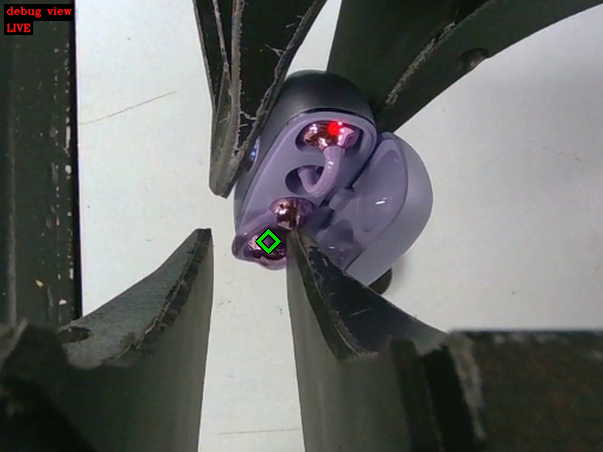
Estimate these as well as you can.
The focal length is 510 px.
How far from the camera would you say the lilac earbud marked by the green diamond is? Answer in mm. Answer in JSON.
{"value_mm": 154}
